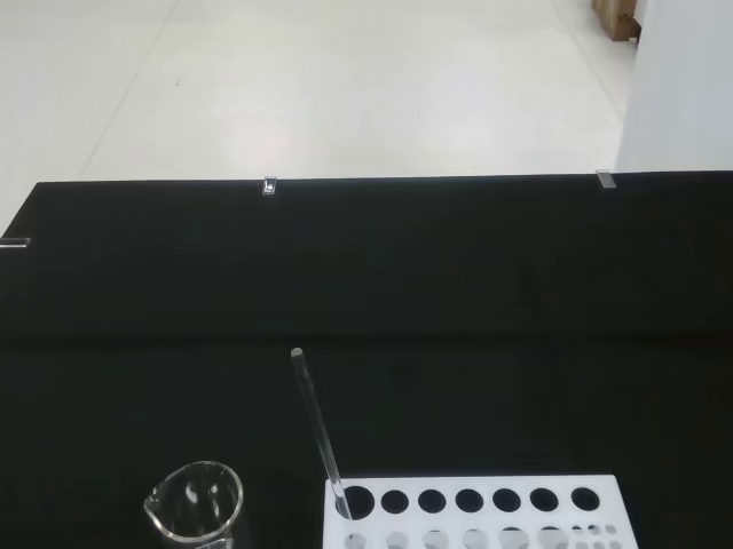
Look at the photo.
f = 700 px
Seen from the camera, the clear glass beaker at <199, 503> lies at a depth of 56.9 cm.
